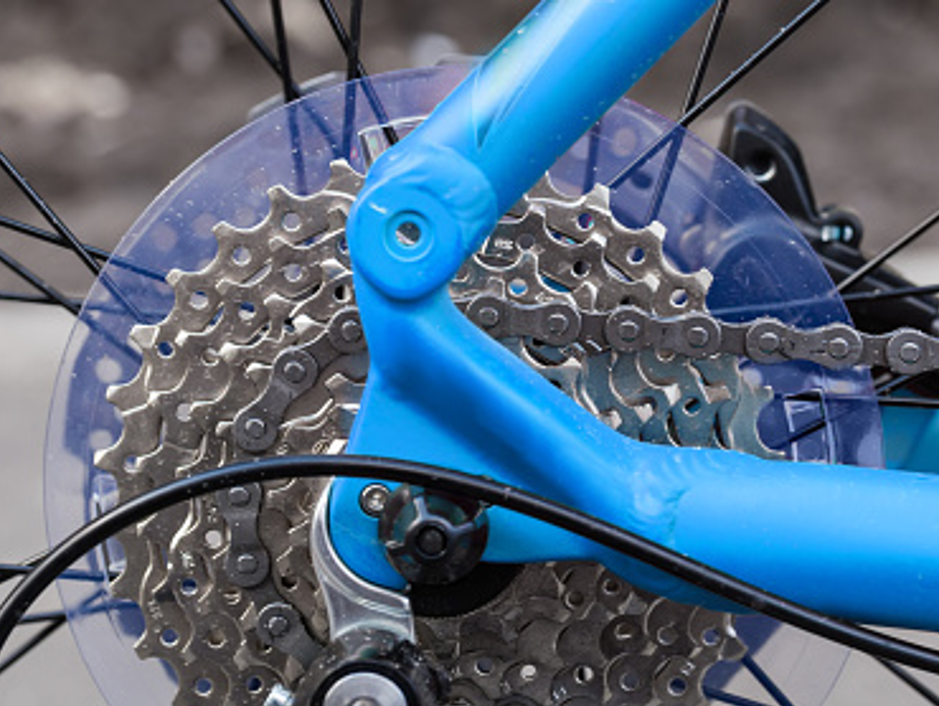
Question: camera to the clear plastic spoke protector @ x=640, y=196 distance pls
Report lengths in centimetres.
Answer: 48.6

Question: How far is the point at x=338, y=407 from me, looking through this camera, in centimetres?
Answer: 46.3

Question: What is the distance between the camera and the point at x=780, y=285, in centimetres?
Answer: 47.9

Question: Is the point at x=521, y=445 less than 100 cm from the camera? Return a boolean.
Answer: True

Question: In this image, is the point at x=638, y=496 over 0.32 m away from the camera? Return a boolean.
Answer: True

